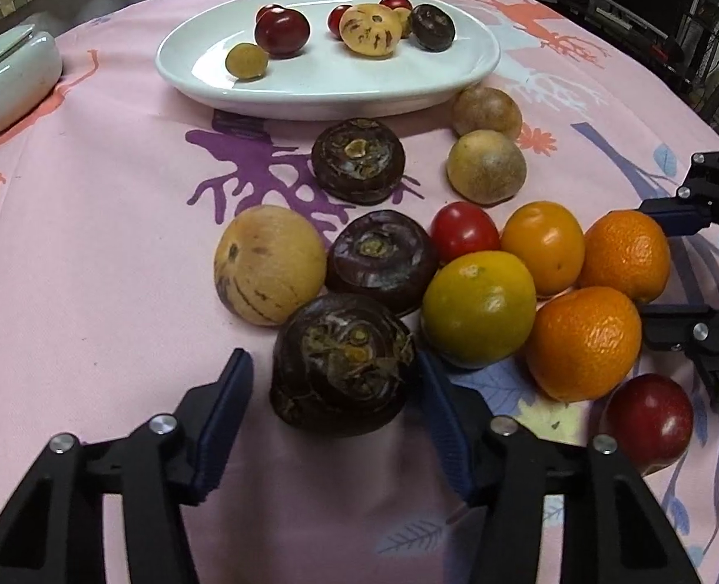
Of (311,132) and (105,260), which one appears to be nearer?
(105,260)

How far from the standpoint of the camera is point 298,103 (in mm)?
151

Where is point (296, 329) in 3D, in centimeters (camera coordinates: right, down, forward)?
(-1.8, 1.1, 10.3)

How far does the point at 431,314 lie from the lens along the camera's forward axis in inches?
4.46

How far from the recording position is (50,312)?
0.398 feet

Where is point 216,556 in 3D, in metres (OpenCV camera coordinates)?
(-0.044, 0.088, 0.088)

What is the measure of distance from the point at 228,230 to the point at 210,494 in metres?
0.091

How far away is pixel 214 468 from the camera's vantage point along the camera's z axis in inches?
2.94

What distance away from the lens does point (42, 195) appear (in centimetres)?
15.5

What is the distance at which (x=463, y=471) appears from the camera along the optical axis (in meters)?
0.072

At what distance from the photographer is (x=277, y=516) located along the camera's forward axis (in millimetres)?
98

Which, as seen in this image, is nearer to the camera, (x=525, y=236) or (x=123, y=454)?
(x=123, y=454)

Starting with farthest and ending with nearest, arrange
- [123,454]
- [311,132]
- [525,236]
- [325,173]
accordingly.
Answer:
[311,132], [325,173], [525,236], [123,454]

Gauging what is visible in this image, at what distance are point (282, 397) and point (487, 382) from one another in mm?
74

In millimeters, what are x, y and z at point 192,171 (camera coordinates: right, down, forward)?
(-85, -61, 162)

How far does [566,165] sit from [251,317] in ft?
0.653

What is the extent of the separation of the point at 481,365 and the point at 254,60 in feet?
0.726

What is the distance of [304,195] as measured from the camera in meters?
0.157

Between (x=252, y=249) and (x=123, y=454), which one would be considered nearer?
(x=123, y=454)

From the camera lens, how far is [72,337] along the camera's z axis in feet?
0.387

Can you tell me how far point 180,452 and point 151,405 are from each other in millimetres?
53

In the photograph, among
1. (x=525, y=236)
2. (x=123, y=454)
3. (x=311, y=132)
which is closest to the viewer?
(x=123, y=454)

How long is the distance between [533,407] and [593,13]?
1.323 m
